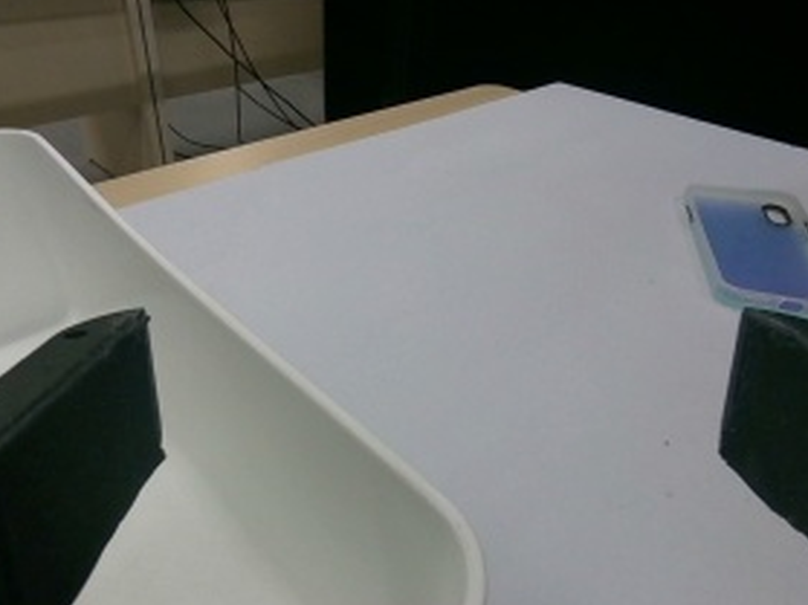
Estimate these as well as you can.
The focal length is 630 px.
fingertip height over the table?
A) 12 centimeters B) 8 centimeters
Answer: A
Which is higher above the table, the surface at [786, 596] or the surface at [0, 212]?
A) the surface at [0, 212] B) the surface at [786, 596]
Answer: A
